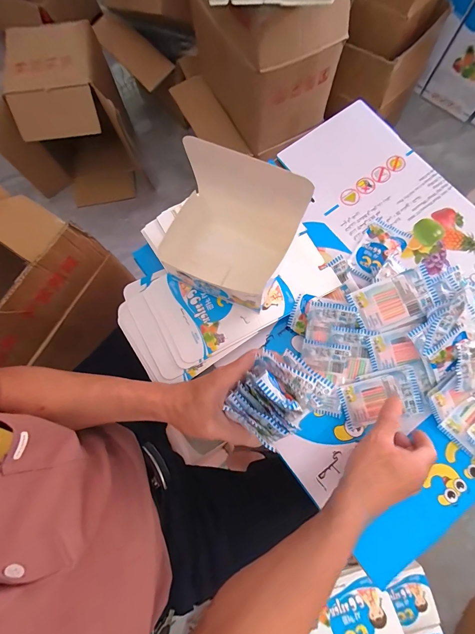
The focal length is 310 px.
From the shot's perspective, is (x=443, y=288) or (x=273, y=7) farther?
(x=273, y=7)

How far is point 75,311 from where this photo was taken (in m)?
0.59

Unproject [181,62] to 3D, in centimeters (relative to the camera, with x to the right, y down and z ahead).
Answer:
(-18.6, -83.7, 101.0)

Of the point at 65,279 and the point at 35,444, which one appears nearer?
the point at 35,444

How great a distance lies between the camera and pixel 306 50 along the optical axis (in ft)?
2.37

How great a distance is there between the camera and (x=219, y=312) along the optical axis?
44.9cm

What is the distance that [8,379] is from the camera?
0.34m

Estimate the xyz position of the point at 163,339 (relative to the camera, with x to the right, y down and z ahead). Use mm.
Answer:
(-109, 33, 451)

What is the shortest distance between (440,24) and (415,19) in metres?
0.16

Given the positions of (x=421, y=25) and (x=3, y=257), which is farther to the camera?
(x=421, y=25)

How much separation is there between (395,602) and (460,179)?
1584 millimetres

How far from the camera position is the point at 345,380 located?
43.2 cm

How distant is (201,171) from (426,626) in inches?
37.67

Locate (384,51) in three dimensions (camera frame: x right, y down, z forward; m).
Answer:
(0.420, -0.757, 0.874)

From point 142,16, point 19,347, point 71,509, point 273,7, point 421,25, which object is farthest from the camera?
point 142,16

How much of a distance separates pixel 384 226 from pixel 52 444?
536 millimetres

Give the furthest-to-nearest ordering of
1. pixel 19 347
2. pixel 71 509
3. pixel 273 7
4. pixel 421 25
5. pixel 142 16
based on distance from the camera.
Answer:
1. pixel 142 16
2. pixel 421 25
3. pixel 273 7
4. pixel 19 347
5. pixel 71 509

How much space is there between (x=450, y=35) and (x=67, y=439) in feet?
5.27

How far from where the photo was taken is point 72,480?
28.1cm

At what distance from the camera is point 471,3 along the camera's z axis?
979 mm

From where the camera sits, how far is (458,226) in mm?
499

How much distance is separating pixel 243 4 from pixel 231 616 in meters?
0.96

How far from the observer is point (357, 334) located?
427 millimetres
